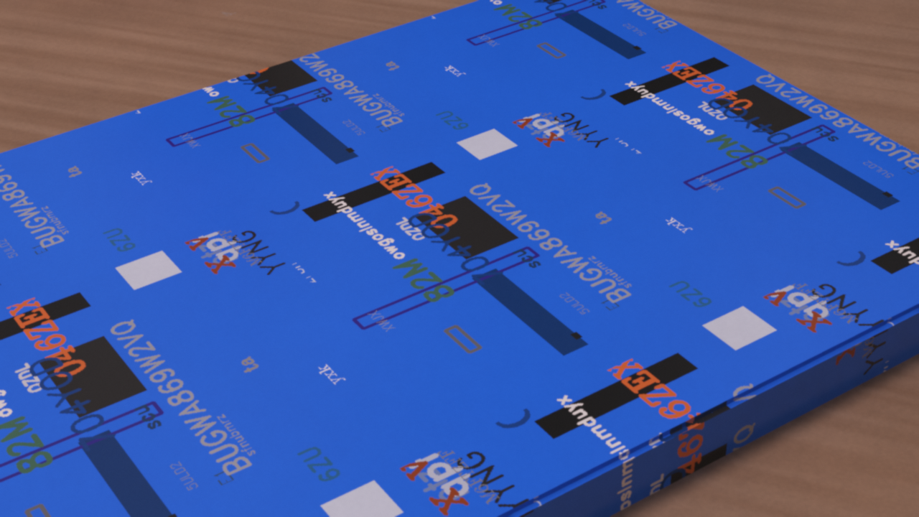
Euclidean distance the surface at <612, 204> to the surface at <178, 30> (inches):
5.5
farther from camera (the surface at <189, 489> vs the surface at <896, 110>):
surface at <896, 110>
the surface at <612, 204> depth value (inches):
11.4
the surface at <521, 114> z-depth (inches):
12.5
